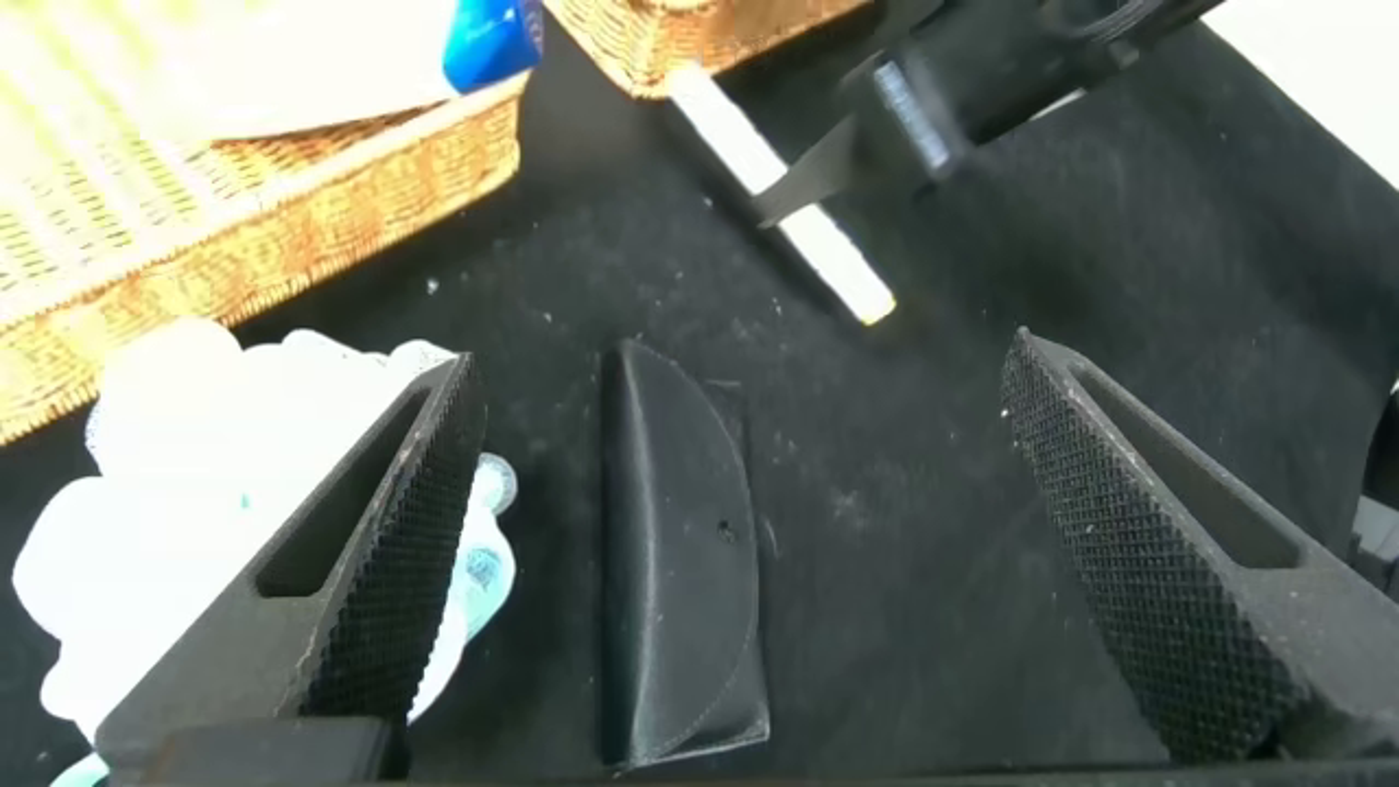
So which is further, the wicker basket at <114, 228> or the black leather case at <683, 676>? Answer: The wicker basket.
